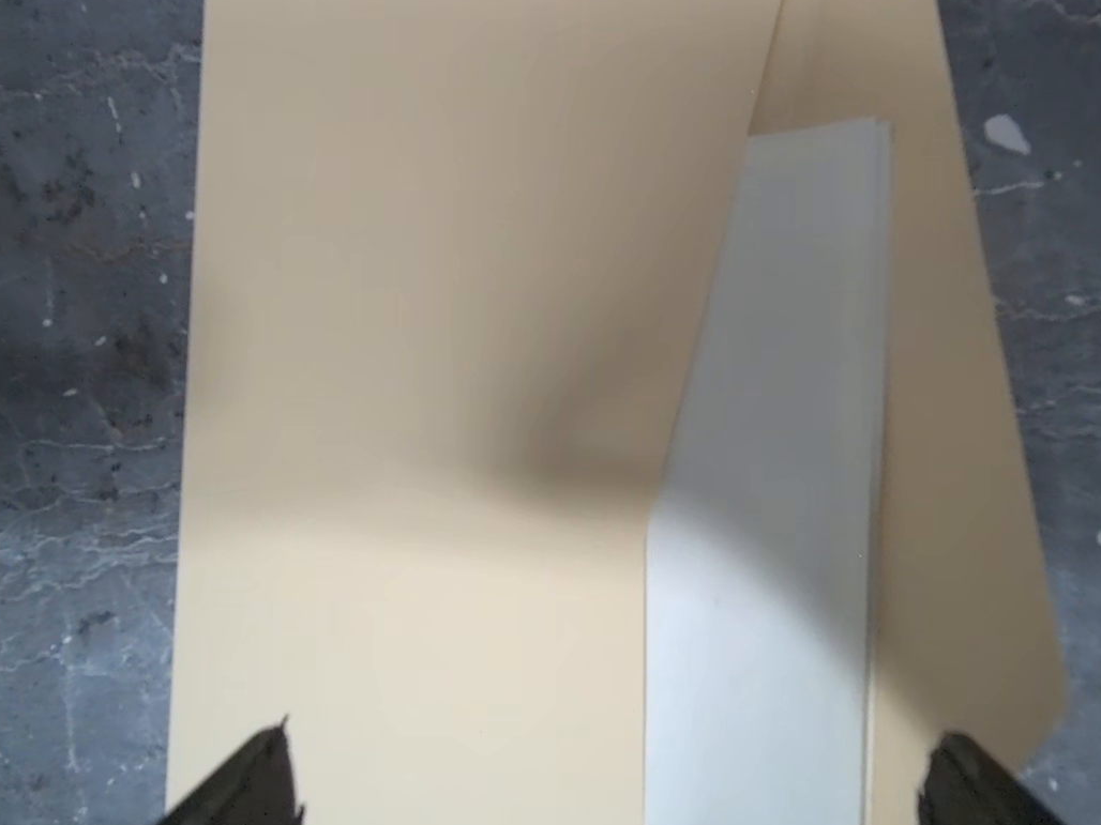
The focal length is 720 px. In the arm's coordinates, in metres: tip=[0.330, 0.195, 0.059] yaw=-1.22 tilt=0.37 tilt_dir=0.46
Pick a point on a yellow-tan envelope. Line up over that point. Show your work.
Yellow-tan envelope: pixel (432, 268)
Where the gripper would land: (616, 599)
Offset right in the image ≈ -0.034 m
Offset up in the image ≈ 0.060 m
Image right, in the arm's axes = (cos(yaw), sin(yaw)) = (cos(-1.22), sin(-1.22)) = (0.344, -0.939)
Image up, in the arm's axes = (-sin(yaw), cos(yaw)) = (0.939, 0.344)
Move = offset right · image right + offset up · image up = -0.034 · (0.344, -0.939) + 0.060 · (0.939, 0.344) = (0.045, 0.053) m
Goal = tip + move = (0.330, 0.195) + (0.045, 0.053) = (0.375, 0.248) m
Length of the move = √(0.045² + 0.053²) = 0.070 m
Lined up already (within 0.02 m)? 0.070 ≥ 0.02, so no
